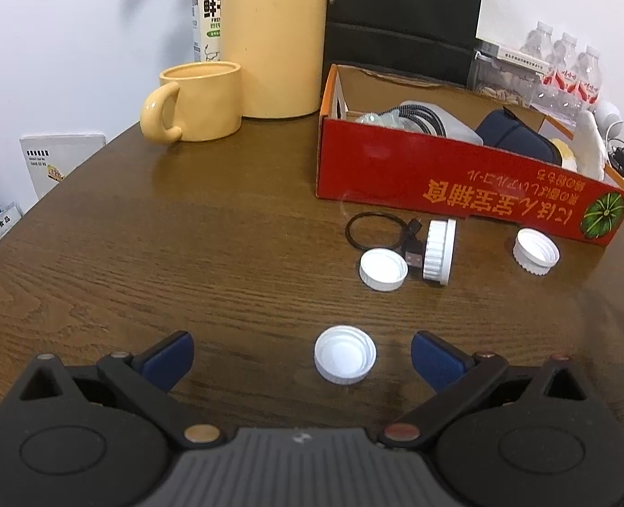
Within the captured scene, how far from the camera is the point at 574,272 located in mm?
235

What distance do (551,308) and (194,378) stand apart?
0.240m

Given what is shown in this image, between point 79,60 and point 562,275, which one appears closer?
point 562,275

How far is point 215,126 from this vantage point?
1.154 ft

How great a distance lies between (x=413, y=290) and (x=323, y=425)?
0.344ft

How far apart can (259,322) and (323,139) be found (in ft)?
0.459

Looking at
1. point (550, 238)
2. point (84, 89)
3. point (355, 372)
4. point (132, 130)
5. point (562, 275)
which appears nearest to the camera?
point (355, 372)

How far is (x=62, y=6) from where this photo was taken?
51.1 centimetres

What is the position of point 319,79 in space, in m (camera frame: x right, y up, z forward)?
(0.011, 0.238, 0.426)

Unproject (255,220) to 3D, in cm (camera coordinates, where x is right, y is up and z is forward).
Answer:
(-4.2, 2.5, 25.4)

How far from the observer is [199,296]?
0.638 feet

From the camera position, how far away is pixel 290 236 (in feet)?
0.791

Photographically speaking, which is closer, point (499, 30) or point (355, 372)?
point (355, 372)

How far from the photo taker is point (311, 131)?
1.286 ft

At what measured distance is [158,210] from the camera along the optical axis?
10.07 inches

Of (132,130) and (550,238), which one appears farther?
(132,130)

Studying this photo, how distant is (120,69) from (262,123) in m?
0.529

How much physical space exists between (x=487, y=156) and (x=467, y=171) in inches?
0.80

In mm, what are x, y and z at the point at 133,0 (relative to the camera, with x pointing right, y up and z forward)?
(-388, 555, 519)

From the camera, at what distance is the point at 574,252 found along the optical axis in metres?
0.257

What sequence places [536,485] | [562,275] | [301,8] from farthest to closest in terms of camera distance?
[301,8] > [562,275] > [536,485]

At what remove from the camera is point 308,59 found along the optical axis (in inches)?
15.09

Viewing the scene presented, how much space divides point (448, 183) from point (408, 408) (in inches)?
6.98
